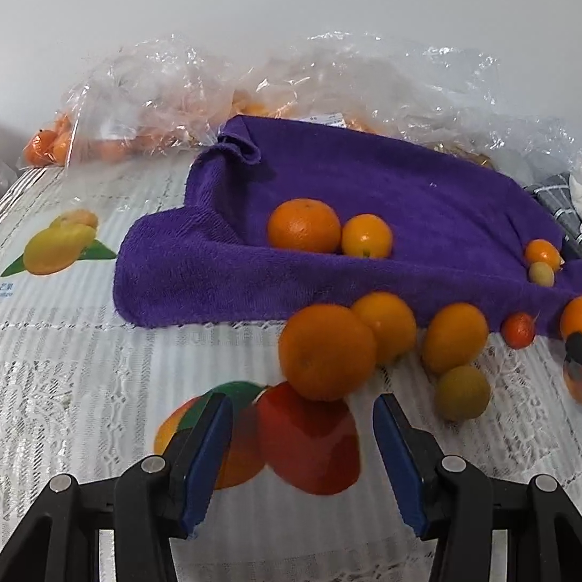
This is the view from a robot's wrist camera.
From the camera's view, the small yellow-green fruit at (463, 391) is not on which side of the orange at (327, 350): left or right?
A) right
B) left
B) left

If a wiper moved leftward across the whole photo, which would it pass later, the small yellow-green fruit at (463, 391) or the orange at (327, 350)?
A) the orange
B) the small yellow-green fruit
A) the orange

